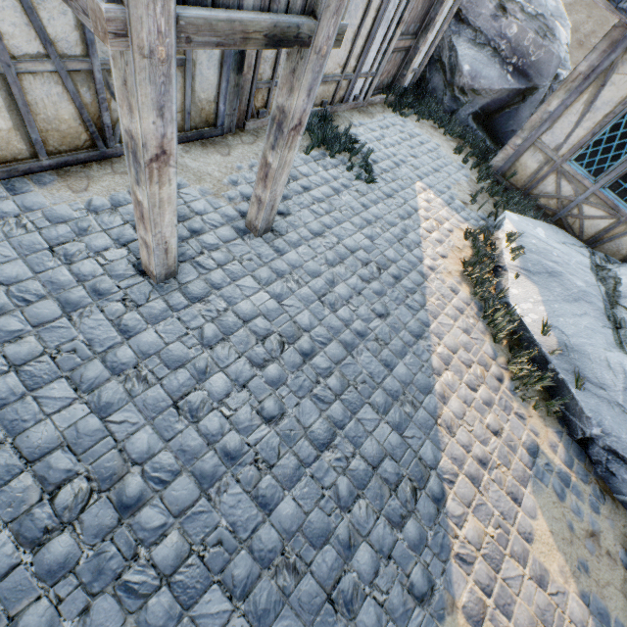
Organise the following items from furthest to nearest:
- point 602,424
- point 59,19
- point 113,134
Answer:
point 602,424
point 113,134
point 59,19

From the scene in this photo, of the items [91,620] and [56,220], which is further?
[56,220]

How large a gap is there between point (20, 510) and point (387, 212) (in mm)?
5555

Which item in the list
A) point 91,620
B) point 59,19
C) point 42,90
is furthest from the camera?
point 42,90

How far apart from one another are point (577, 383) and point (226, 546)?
15.3ft

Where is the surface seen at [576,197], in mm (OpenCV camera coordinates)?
(5634, -2487, 6715)

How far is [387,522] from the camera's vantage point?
291cm

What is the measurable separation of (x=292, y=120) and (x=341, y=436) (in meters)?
3.04

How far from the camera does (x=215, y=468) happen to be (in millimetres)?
2648

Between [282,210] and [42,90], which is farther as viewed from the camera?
[282,210]

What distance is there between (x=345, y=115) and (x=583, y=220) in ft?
18.6

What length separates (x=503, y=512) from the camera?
337 centimetres

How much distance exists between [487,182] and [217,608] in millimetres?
8334

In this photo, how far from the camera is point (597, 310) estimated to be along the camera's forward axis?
529 cm

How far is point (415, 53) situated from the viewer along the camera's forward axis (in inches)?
277

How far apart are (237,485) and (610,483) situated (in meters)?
4.75

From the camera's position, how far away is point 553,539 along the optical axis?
3418 mm

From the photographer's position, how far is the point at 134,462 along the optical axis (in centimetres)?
248

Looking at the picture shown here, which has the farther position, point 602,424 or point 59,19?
point 602,424

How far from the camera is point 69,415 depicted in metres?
2.48

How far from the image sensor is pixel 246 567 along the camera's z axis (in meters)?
2.40

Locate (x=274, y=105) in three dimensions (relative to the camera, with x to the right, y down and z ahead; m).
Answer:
(-0.35, -1.90, 2.86)

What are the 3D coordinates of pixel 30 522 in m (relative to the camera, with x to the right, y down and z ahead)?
(-1.91, 1.42, 2.12)
